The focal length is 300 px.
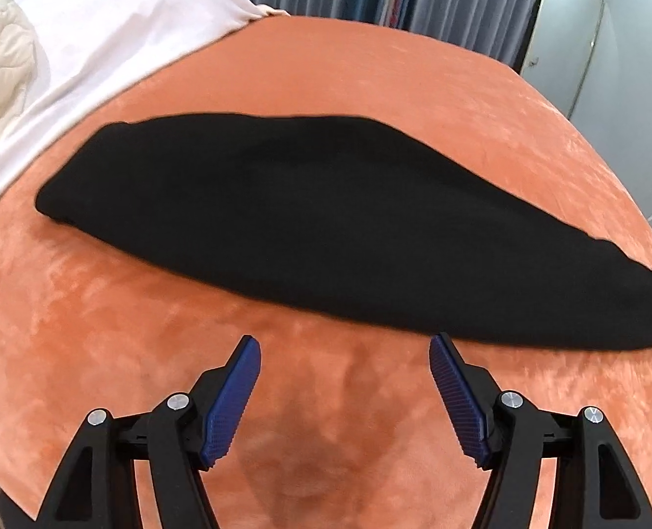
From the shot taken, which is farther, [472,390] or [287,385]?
[287,385]

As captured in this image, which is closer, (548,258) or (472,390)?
(472,390)

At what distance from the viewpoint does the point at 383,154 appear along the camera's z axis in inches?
10.74

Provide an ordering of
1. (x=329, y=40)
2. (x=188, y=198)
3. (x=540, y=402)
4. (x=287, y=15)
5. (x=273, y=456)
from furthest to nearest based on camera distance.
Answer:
(x=287, y=15) > (x=329, y=40) > (x=188, y=198) > (x=540, y=402) > (x=273, y=456)

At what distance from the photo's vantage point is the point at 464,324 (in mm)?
185

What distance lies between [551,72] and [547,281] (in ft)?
8.171

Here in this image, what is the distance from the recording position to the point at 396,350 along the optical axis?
173 millimetres

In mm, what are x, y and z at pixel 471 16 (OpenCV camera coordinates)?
(840, -1514, 1232)

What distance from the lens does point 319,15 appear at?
144.5 cm

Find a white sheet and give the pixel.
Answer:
[114,32]

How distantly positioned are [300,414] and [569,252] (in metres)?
0.306

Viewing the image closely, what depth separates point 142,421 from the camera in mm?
71

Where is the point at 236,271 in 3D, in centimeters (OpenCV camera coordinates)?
(-5.8, 0.4, 19.2)

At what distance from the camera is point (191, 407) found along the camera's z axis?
2.85 inches

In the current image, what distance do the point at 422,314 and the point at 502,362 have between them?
0.220 feet

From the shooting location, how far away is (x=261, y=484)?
118 millimetres

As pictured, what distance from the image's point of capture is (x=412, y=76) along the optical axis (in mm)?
555

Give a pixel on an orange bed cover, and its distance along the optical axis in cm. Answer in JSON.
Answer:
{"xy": [99, 326], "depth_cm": 15.7}

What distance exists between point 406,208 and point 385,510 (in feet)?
0.709
